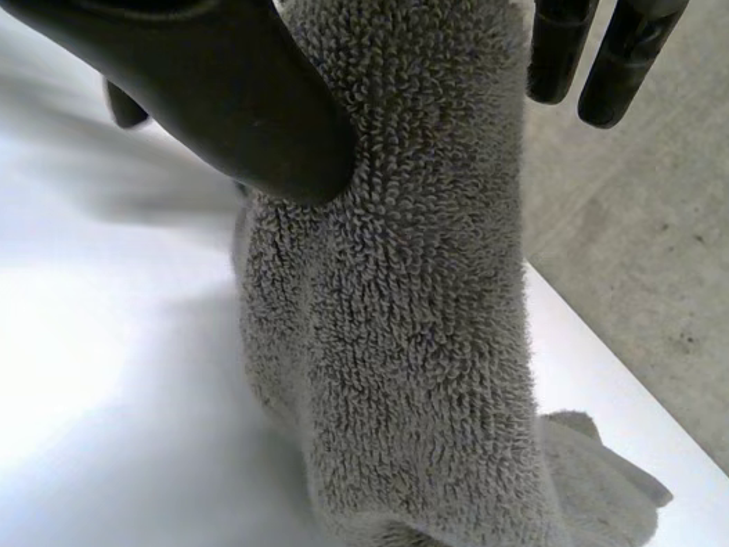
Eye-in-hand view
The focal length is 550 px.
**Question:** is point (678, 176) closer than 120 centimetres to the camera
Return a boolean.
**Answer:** True

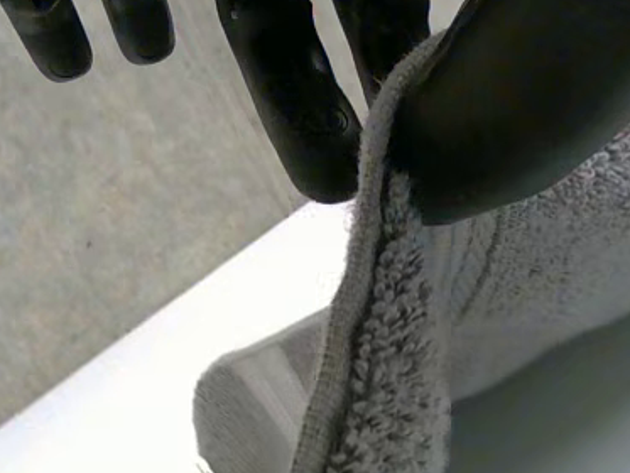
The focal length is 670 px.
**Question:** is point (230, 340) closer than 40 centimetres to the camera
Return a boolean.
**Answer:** False

